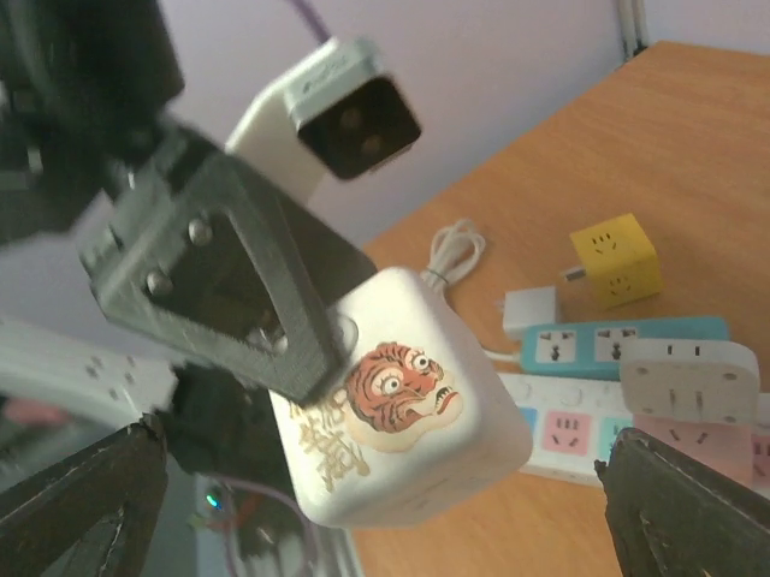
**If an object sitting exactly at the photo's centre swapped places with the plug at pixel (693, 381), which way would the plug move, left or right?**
Left.

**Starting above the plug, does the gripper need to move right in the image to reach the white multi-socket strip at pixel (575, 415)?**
No.

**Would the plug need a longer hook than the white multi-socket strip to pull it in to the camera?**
No.

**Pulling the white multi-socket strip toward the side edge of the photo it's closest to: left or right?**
Right.

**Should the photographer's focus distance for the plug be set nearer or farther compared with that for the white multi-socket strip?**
Nearer.

